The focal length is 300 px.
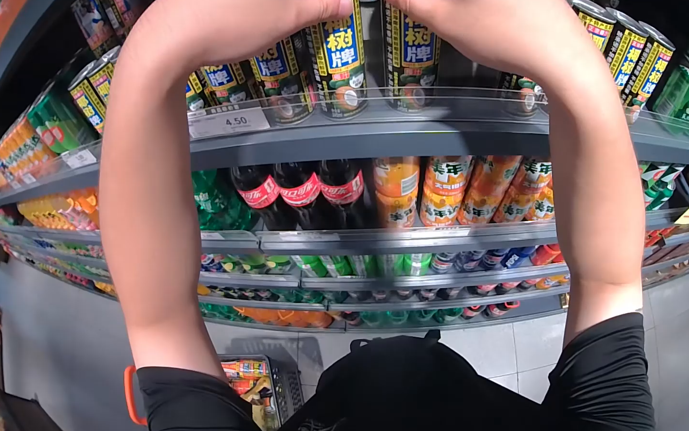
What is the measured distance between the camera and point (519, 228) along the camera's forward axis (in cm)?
47.7

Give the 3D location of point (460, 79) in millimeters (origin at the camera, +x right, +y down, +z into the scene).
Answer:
(130, -157, 293)

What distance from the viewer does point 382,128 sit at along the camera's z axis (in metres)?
0.274

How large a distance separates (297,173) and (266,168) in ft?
0.153

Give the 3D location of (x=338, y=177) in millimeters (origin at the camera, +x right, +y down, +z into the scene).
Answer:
(-8, -50, 392)

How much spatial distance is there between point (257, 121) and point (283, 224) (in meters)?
0.260

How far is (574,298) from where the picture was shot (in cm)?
22.3

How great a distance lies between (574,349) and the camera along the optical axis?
0.193 metres

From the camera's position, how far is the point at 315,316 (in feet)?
4.153

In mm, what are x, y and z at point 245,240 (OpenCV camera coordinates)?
(-194, 49, 553)

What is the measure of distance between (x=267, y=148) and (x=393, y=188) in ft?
0.586

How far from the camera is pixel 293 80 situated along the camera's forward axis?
0.246 m

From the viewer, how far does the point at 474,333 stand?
142.1 centimetres

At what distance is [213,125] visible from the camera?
0.926 ft

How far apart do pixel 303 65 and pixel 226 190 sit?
11.58 inches

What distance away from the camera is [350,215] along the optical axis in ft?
1.578
